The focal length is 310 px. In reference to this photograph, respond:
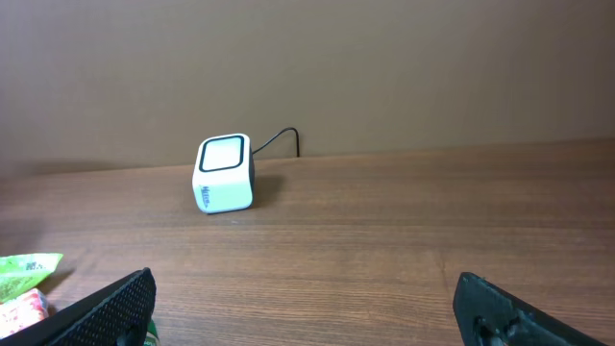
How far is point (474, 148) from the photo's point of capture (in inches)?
22.54

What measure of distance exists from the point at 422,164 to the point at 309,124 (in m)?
0.222

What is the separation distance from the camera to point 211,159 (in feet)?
1.659

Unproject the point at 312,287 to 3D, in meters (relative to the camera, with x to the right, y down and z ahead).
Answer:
(0.009, 0.123, 0.332)

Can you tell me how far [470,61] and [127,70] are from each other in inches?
25.14

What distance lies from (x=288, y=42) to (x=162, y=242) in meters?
0.385

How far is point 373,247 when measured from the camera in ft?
1.230

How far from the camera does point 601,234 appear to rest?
34.4 cm

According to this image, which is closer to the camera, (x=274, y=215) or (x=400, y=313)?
(x=400, y=313)

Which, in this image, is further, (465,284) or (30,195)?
(30,195)

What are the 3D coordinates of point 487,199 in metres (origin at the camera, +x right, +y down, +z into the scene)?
(0.254, 0.037, 0.428)

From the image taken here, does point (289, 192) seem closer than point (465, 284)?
No

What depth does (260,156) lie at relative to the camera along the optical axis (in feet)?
2.177

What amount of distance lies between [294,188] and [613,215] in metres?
0.418

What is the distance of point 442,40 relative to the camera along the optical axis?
19.94 inches

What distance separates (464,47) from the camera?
19.92 inches

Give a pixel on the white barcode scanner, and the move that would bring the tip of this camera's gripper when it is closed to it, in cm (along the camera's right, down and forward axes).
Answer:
(224, 173), offset (-12.2, -3.3, 38.4)

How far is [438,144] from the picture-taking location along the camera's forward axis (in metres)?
0.593
